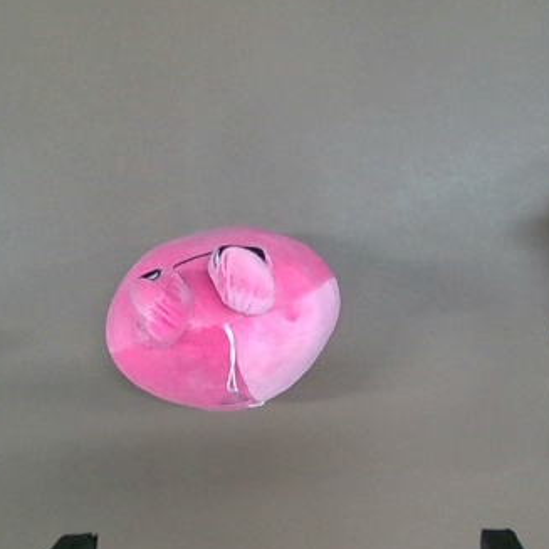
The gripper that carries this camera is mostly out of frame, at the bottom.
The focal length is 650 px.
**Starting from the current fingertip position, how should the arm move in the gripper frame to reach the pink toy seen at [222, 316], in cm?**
Left 6 cm; up 2 cm; forward 29 cm.

